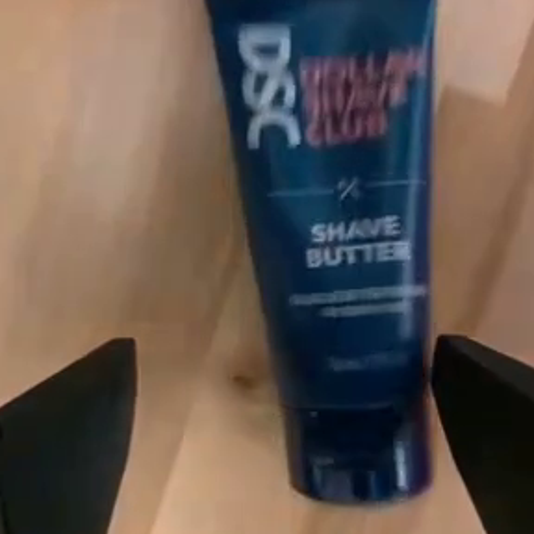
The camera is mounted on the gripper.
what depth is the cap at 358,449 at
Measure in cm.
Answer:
10.4 cm, roughly.
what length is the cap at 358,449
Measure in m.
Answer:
I'd say 0.025 m.
